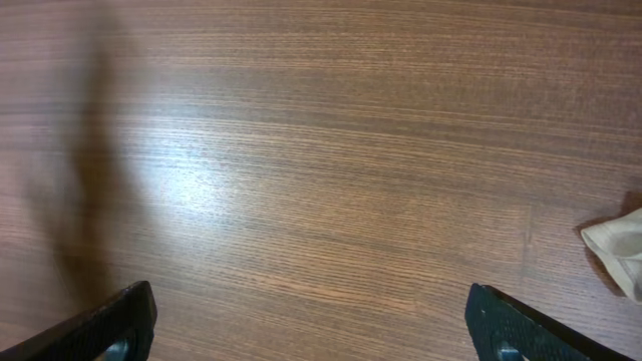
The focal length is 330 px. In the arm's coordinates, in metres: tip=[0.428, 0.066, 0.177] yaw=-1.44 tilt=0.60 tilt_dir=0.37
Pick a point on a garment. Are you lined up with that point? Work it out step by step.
Garment: pixel (614, 237)
Spot straight below the gripper: (354, 253)
Error right in the picture ≈ 0.189 m
Error up in the picture ≈ 0.014 m
Picture right, in the arm's axes = (cos(yaw), sin(yaw)) = (cos(-1.44), sin(-1.44)) = (0.130, -0.991)
Picture up, in the arm's axes = (-sin(yaw), cos(yaw)) = (0.991, 0.130)
Move = error right × picture right + error up × picture up = 0.189 × (0.130, -0.991) + 0.014 × (0.991, 0.130) = (0.038, -0.185) m
Target = tip + move = (0.428, 0.066) + (0.038, -0.185) = (0.466, -0.119) m
Distance to move = √(0.038² + (-0.185)²) = 0.189 m
Lined up (within 0.02 m)? 0.189 ≥ 0.02, so no
